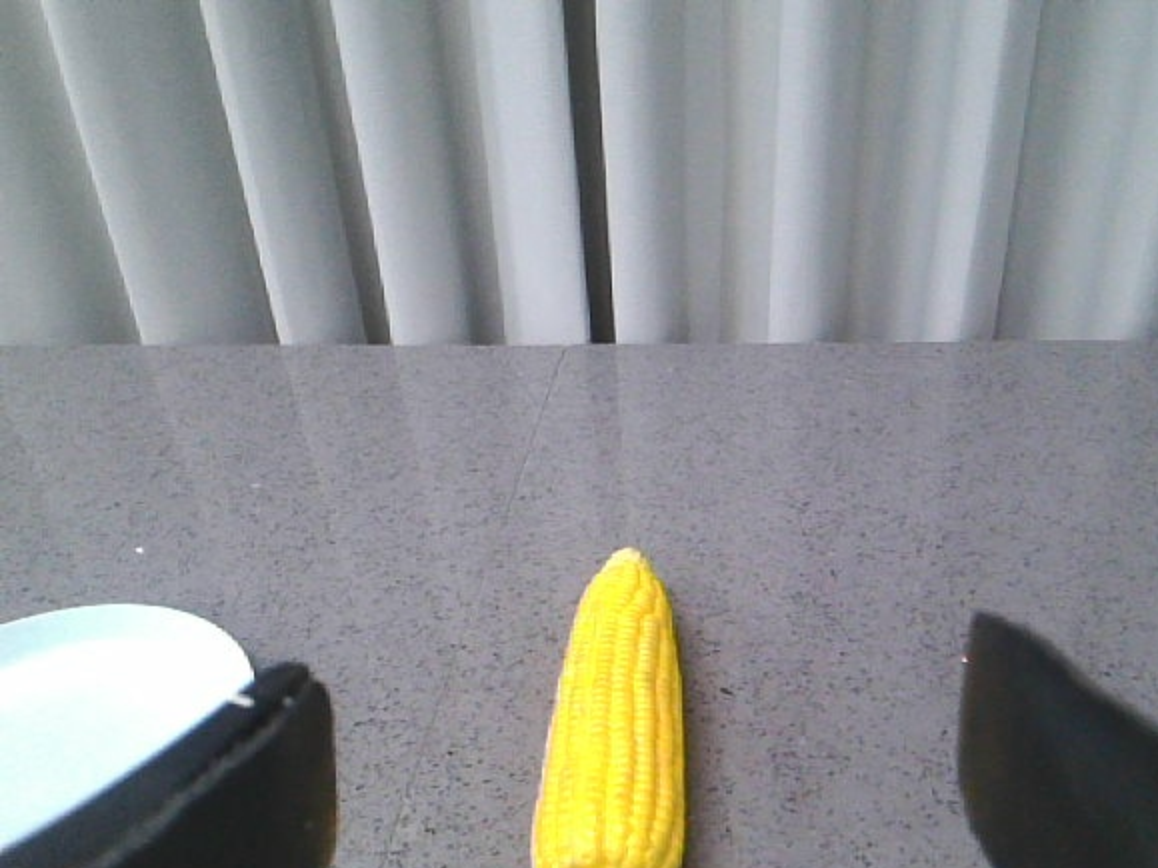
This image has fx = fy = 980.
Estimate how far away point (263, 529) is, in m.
0.546
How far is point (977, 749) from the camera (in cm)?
11.4
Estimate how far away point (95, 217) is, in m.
0.743
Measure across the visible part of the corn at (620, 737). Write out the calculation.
True size ≈ 4.8 cm
Endpoints: (549, 737), (683, 737)
Apparent size = 683 - 549 = 134 px
